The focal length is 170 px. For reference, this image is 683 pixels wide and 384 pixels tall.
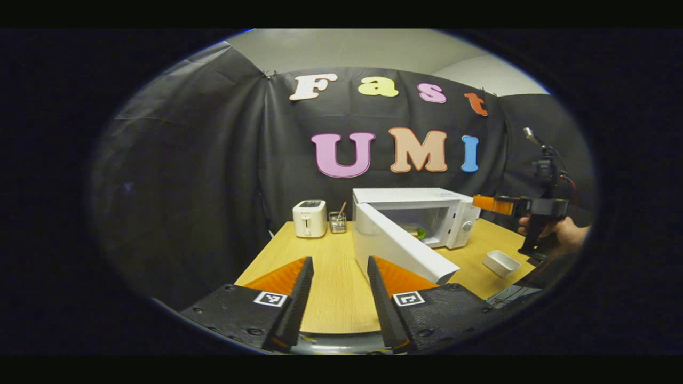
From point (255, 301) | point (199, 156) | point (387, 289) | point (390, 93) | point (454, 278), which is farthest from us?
point (390, 93)

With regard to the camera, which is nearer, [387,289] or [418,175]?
[387,289]

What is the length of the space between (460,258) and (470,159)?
2.274 feet

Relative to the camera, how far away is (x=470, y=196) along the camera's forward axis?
2.649ft

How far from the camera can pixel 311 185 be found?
0.85m

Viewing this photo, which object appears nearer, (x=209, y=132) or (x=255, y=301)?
(x=255, y=301)

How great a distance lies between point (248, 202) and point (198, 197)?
301 millimetres

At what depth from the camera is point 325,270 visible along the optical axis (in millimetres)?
456

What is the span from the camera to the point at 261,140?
2.582 ft

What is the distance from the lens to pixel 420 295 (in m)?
0.07

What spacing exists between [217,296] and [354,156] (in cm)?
81.1

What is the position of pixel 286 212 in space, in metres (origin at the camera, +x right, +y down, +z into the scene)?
(-0.301, 0.103, 0.888)

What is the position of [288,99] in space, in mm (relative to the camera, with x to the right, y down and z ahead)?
(-279, -582, 736)

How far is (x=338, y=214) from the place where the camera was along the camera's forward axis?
32.36 inches

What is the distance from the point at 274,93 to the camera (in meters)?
0.73

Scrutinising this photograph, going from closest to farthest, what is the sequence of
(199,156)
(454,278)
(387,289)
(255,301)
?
(255,301), (387,289), (454,278), (199,156)

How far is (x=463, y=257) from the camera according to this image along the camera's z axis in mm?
447

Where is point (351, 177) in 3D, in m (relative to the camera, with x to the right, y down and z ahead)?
(0.049, -0.101, 0.834)

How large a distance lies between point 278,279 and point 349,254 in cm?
49.3

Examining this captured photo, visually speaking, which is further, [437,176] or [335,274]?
[437,176]

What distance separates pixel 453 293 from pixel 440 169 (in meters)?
0.91

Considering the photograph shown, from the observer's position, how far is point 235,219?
0.69 metres

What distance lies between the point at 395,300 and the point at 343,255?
0.51 meters
